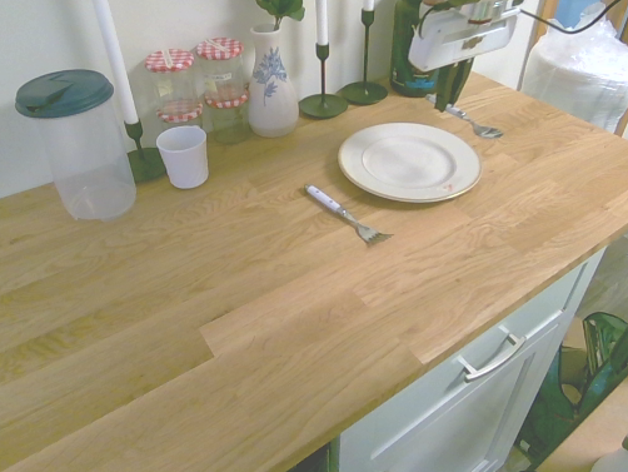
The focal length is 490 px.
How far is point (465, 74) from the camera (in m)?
0.79
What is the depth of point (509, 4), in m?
0.70
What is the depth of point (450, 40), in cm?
71.7
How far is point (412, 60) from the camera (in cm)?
72.2
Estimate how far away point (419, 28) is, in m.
0.68
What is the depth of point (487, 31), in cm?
75.0
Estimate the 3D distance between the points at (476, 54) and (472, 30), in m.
0.05
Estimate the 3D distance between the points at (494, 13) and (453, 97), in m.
0.16
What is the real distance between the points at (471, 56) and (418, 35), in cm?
12.0
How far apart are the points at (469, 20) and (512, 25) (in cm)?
10.8
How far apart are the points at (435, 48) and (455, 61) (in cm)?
6.2
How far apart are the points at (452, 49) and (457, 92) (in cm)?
10.1
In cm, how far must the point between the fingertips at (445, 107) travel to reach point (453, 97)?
2.5
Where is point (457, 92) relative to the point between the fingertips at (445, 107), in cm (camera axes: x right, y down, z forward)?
1.1, -2.0, -2.7
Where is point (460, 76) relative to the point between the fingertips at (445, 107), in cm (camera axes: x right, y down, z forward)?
1.2, -4.1, -4.6
